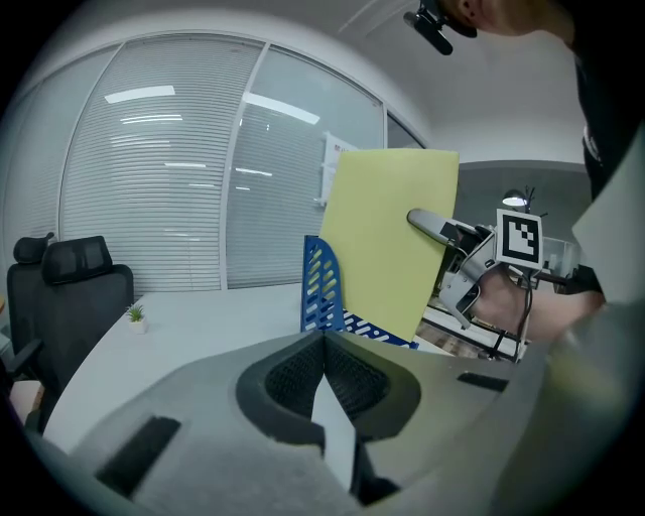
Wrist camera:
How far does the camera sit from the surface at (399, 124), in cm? 126.1 cm
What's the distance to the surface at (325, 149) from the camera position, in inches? 33.9 in
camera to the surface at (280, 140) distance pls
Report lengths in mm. 721 mm
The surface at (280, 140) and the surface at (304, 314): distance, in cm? 89.9 cm
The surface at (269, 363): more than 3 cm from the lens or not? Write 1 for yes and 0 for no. 1
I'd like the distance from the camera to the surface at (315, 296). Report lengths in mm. 332 mm
